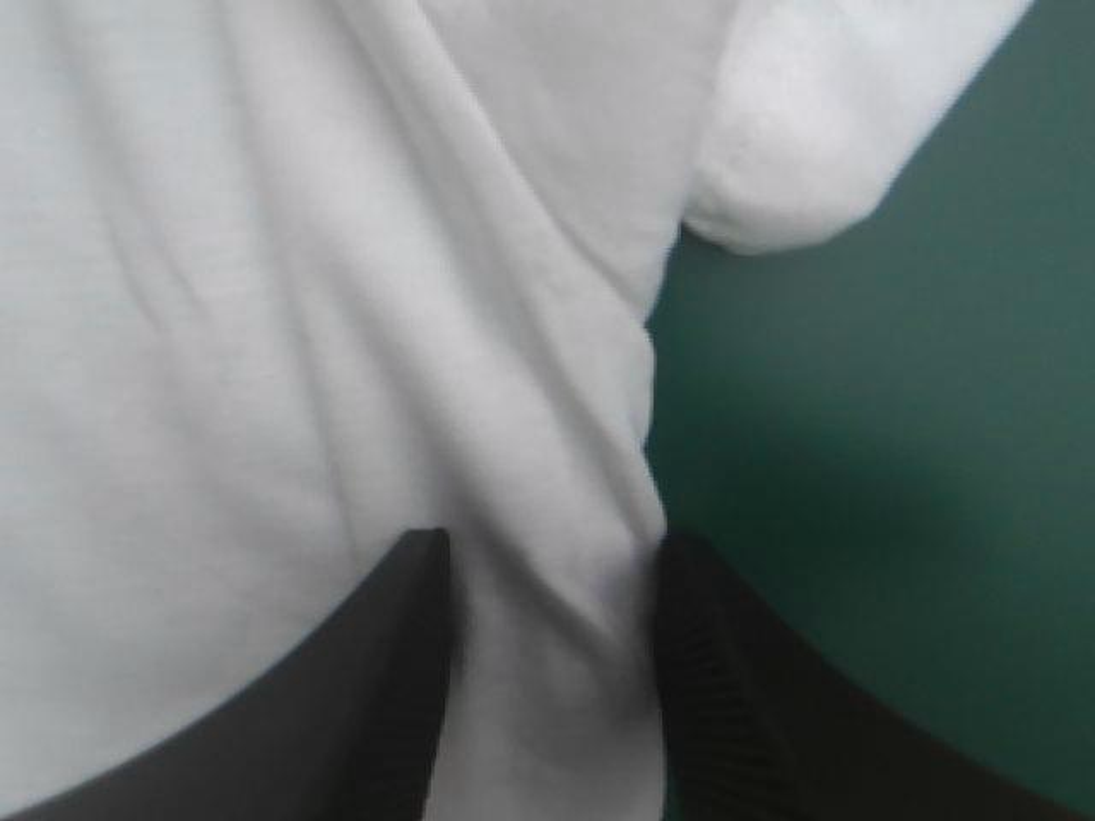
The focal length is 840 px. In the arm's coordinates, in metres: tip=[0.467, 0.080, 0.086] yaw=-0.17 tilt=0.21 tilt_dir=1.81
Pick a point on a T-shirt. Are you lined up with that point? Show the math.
T-shirt: at (332, 248)
Going straight down, the gripper lands at: (555, 592)
Error right in the image: about -0.033 m
Error up in the image: about 0.048 m
Image right, in the arm's axes = (cos(yaw), sin(yaw)) = (cos(-0.17), sin(-0.17)) = (0.986, -0.169)
Image up, in the arm's axes = (-sin(yaw), cos(yaw)) = (0.169, 0.986)
Move = error right * image right + error up * image up = -0.033 * (0.986, -0.169) + 0.048 * (0.169, 0.986) = (-0.024, 0.053) m
New position = tip + move = (0.467, 0.080) + (-0.024, 0.053) = (0.443, 0.133) m
Distance to move = sqrt((-0.024)^2 + 0.053^2) = 0.058 m
Lined up (within 0.02 m)? 0.058 >= 0.02, so no
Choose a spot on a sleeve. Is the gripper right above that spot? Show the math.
Sleeve: at (834, 89)
Going straight down, the gripper lands at: (555, 592)
Error right in the image: about 0.034 m
Error up in the image: about 0.070 m
Image right, in the arm's axes = (cos(yaw), sin(yaw)) = (cos(-0.17), sin(-0.17)) = (0.986, -0.169)
Image up, in the arm's axes = (-sin(yaw), cos(yaw)) = (0.169, 0.986)
Move = error right * image right + error up * image up = 0.034 * (0.986, -0.169) + 0.070 * (0.169, 0.986) = (0.045, 0.063) m
New position = tip + move = (0.467, 0.080) + (0.045, 0.063) = (0.512, 0.143) m
Distance to move = sqrt(0.045^2 + 0.063^2) = 0.077 m
Lined up (within 0.02 m)? 0.077 >= 0.02, so no
